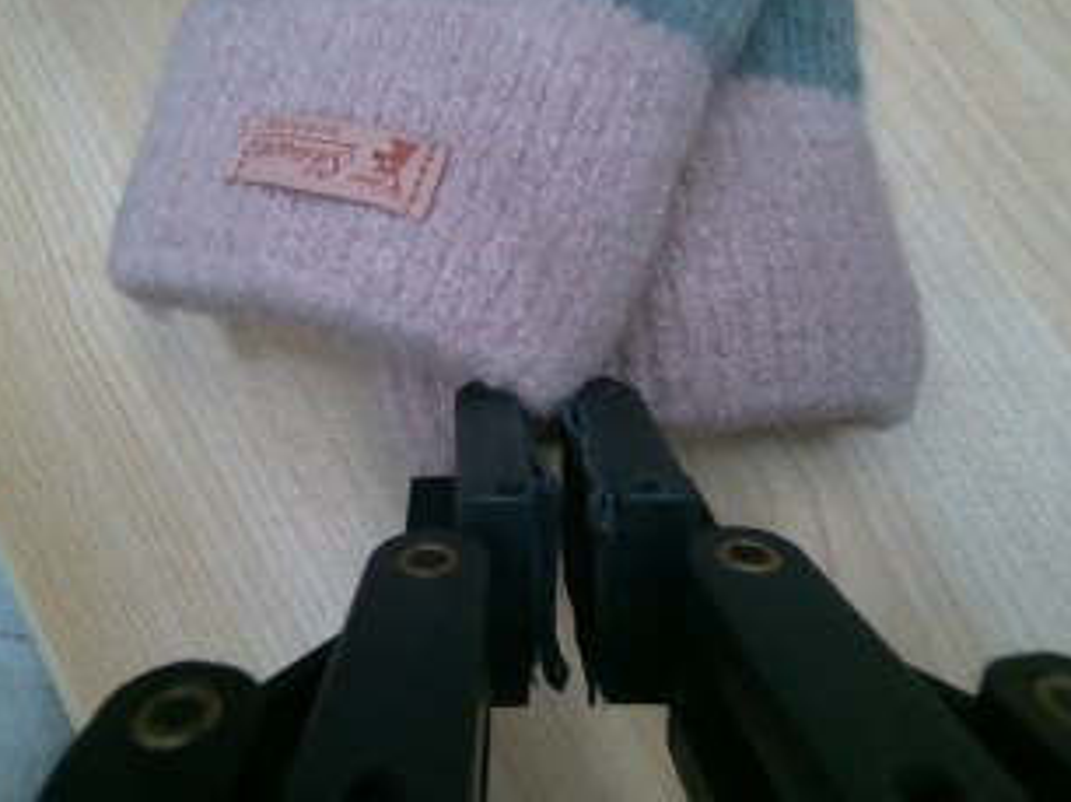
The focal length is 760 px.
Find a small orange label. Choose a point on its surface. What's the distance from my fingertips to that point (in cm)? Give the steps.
Where the fingertips would meet: at (534, 425), depth ≈ 11.2 cm
Small orange label: at (348, 162), depth ≈ 10.9 cm
Ahead = object depth − fingertip depth = 10.9 − 11.2 = -0.3 cm
Right of the fingertips ≈ -2.7 cm
Down from the fingertips ≈ -3.8 cm
Distance = √(ahead² + right² + down²) = √((-0.3)² + (-2.7)² + (-3.8)²) = 4.7 cm
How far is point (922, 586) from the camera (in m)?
0.118
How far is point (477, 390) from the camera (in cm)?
9.2
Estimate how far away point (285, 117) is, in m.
0.113
